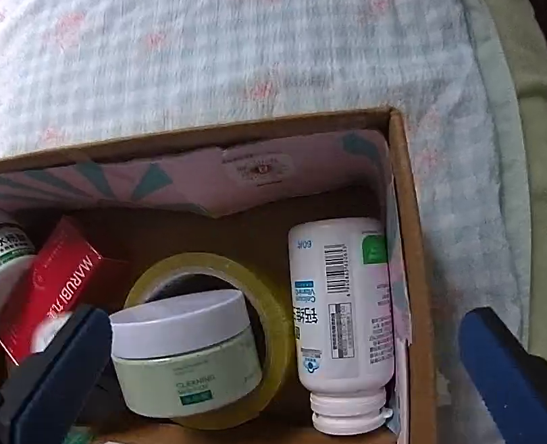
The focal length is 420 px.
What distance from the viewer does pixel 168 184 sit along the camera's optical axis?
0.637 ft

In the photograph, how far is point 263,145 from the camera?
0.16 meters

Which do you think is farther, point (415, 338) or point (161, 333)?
point (161, 333)

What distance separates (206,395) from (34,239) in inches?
7.05

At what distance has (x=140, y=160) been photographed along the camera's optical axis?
0.17m

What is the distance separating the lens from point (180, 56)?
0.900 feet

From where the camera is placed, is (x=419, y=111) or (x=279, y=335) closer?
(x=279, y=335)

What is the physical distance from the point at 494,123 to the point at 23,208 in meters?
0.31

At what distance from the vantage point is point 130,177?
189 mm

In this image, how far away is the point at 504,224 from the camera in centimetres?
21.2

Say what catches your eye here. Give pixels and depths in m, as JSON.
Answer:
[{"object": "yellow tape roll", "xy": [273, 305], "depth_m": 0.198}, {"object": "pale checked quilt", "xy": [180, 0], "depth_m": 0.281}, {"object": "pale green cream jar", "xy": [186, 358], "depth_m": 0.161}, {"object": "open cardboard box", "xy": [416, 405], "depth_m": 0.132}, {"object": "white pill bottle", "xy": [341, 310], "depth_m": 0.185}, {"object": "red MARUBI carton", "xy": [65, 283], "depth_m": 0.225}]

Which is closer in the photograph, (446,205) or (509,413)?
(509,413)

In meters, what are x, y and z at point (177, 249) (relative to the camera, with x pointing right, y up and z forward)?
(-0.059, -0.017, 0.250)

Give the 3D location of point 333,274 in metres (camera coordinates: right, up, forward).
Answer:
(0.027, -0.024, 0.187)

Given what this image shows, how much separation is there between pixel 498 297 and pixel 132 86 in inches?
11.00

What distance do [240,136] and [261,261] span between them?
9.9 cm

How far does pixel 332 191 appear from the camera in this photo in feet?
0.76

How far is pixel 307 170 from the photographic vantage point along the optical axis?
0.20m
